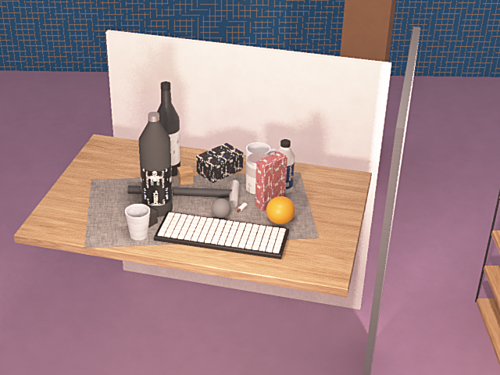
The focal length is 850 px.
Taking the cube at x=185, y=175 as the reference, the spot at x=280, y=316 is farther away by 0.63 m.
Taking the keyboard at x=223, y=235 as the reference, the spot at x=321, y=76 is farther away by 0.41 m.
Measured from the camera, the bottle at x=155, y=166 is 2.34 m away.
Looking at the spot at x=204, y=117 and the spot at x=219, y=227, the one further back is the spot at x=204, y=117.
The real-world distance between the bottle at x=155, y=166 and the ball at x=221, y=208 is approximately 0.22 m.
The spot at x=251, y=152 lies at roughly 2.55 m from the camera.
